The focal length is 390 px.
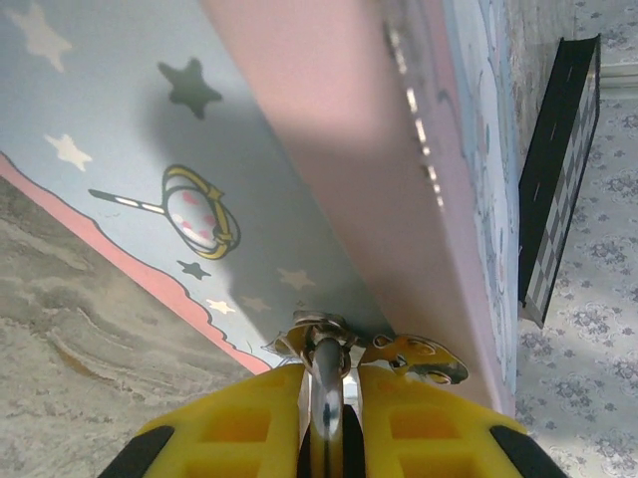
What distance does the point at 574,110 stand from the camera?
46.5 cm

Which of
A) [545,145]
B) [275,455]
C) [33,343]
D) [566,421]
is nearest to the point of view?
[275,455]

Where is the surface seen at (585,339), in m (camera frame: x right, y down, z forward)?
(0.412, 0.157, 0.610)

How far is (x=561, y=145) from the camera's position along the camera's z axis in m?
0.46

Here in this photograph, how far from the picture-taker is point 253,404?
0.07 meters

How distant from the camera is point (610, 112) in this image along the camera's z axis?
68.1 centimetres

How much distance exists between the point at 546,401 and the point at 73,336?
2.279 ft

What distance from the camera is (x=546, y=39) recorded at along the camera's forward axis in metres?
0.45

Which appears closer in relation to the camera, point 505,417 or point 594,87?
point 505,417

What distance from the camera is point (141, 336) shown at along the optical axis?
0.431ft

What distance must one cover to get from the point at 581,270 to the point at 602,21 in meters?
0.39

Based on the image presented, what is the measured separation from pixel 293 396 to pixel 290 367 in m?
0.01

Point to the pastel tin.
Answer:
(329, 150)

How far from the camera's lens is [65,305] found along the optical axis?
0.11 meters

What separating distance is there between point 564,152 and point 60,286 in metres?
0.51

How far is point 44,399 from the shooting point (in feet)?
0.37

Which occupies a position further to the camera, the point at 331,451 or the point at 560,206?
the point at 560,206

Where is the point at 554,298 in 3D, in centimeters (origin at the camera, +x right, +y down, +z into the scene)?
(38.7, 9.8, 64.9)
